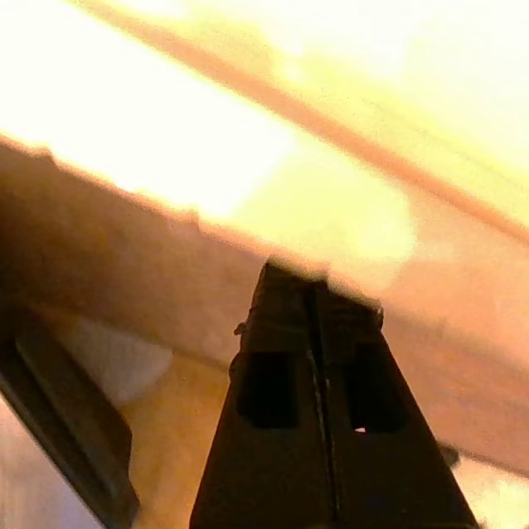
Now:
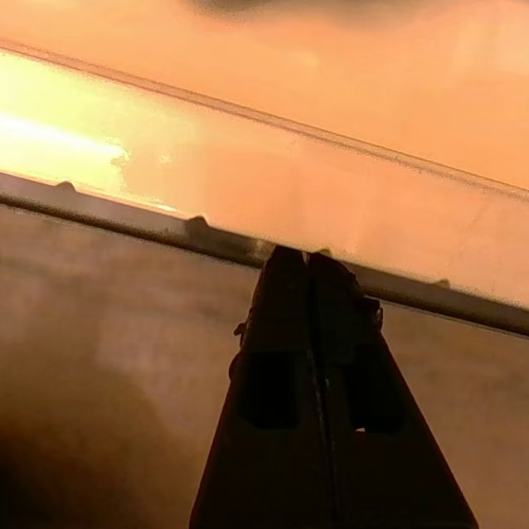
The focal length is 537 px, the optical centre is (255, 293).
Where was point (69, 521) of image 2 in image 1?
[50, 297]
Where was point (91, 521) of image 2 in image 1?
[73, 301]
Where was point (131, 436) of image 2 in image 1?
[128, 223]
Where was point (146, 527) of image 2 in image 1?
[128, 319]
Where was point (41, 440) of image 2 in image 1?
[33, 207]
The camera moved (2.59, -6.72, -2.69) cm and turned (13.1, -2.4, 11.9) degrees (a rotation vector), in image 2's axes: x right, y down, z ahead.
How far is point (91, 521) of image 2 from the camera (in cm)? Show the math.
Same point in image 1: (73, 301)
Lens distortion: small
With the camera's turn undone = (73, 301) rotated by (-13.1, 2.4, -11.9) degrees = (110, 461)
Disparity in y = 461 - 521 = -60 px
Pixels from centre = 461 - 293 = 168 px
Depth = (focal length * move down - pixels from centre * move ahead) / disparity = (537 * (-6.72) - 168 * (-2.69)) / (-60) = (-3608.64 - (-451.92)) / (-60) = -3156.72 / (-60) = 52.6 cm
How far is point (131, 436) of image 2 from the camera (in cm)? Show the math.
Same point in image 1: (128, 223)
Lens distortion: small
With the camera's turn undone = (128, 223) rotated by (-13.1, 2.4, -11.9) degrees = (152, 371)
Disparity in y = 371 - 436 = -65 px
Pixels from centre = 371 - 293 = 78 px
Depth = (focal length * move down - pixels from centre * move ahead) / disparity = (537 * (-6.72) - 78 * (-2.69)) / (-65) = (-3608.64 - (-209.82)) / (-65) = -3398.82 / (-65) = 52.3 cm
